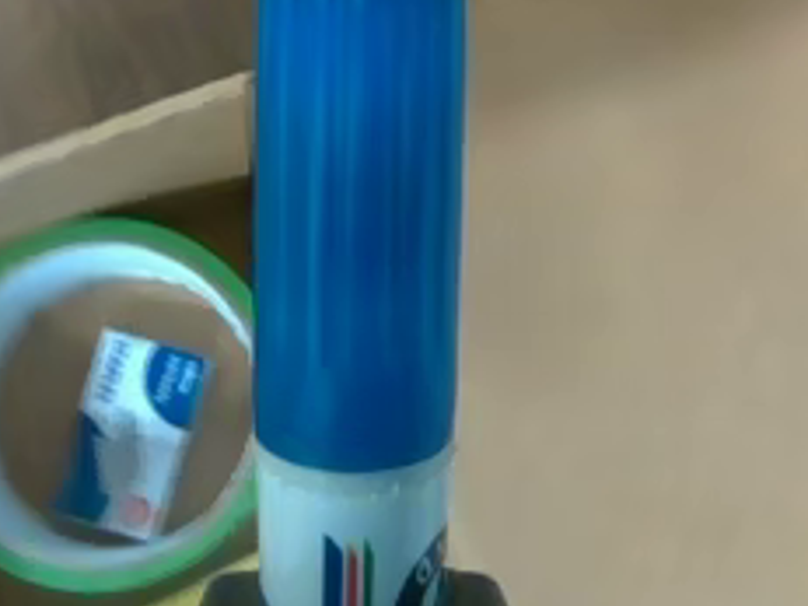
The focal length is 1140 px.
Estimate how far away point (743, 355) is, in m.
0.244
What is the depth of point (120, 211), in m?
0.294
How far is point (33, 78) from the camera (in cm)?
34.2
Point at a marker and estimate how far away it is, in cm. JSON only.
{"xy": [358, 61], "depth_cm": 7.5}
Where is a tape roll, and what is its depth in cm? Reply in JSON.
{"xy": [103, 250], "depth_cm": 28.7}
